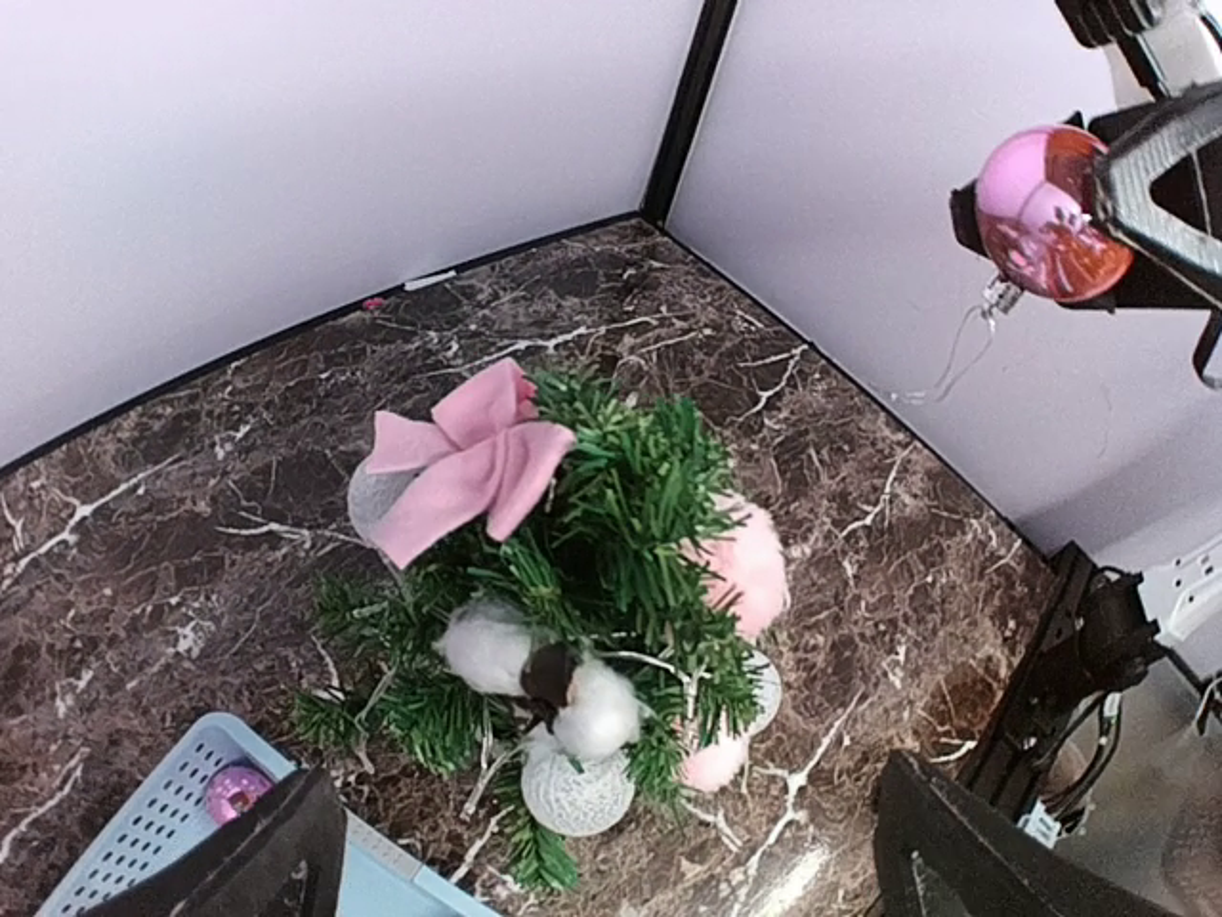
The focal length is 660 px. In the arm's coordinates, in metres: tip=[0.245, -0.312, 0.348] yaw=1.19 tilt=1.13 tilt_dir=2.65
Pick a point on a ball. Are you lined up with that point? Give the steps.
Ball: at (1045, 243)
Spot straight below the gripper: (491, 890)
Offset right in the picture ≈ 0.097 m
Offset up in the picture ≈ 0.102 m
Picture right, in the arm's axes = (cos(yaw), sin(yaw)) = (cos(1.19), sin(1.19)) = (0.372, 0.928)
Picture up, in the arm's axes = (-sin(yaw), cos(yaw)) = (-0.928, 0.372)
Move = offset right * picture right + offset up * picture up = 0.097 * (0.372, 0.928) + 0.102 * (-0.928, 0.372) = (-0.059, 0.128) m
New position = tip + move = (0.245, -0.312) + (-0.059, 0.128) = (0.186, -0.184) m
Length of the move = sqrt((-0.059)^2 + 0.128^2) = 0.141 m
Lined up (within 0.02 m)? 0.141 >= 0.02, so no
